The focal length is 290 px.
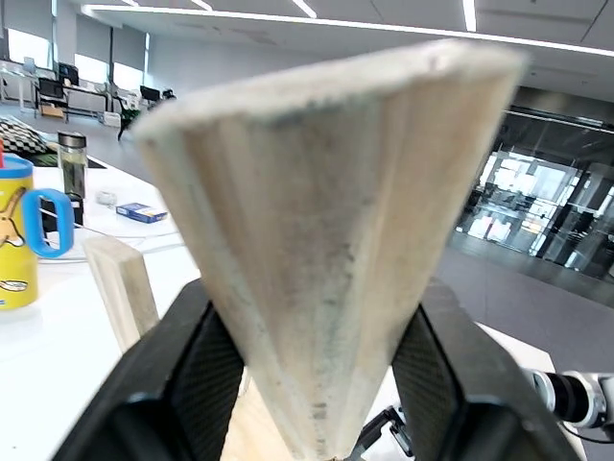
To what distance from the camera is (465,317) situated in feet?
0.203

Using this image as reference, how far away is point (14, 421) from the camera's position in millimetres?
283

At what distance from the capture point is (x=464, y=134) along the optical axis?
0.042m

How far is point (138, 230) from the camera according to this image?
73.7 cm

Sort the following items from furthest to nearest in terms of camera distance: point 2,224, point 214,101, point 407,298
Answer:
point 2,224 > point 407,298 > point 214,101

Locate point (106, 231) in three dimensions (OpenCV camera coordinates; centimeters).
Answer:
(-49.0, -4.4, 69.1)

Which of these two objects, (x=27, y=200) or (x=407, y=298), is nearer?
(x=407, y=298)

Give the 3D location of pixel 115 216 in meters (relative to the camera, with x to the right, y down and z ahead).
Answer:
(-0.529, -0.091, 0.781)

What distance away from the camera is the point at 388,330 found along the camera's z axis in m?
0.066

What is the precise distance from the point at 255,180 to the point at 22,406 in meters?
0.430

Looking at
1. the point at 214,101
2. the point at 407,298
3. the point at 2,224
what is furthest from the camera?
the point at 2,224

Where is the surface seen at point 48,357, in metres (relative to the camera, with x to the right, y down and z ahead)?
(-0.330, 0.134, 0.360)

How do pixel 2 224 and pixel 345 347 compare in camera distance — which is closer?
pixel 345 347

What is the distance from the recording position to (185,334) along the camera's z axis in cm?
5.9

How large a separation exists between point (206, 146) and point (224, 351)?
0.157 ft

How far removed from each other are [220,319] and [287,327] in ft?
0.056

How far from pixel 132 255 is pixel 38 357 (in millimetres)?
316

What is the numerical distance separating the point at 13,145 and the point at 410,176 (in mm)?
1483

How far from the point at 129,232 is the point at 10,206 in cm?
35.4

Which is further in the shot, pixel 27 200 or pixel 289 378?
pixel 27 200

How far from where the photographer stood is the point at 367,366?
7.3cm

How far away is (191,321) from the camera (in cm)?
6.2

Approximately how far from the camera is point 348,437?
0.102m
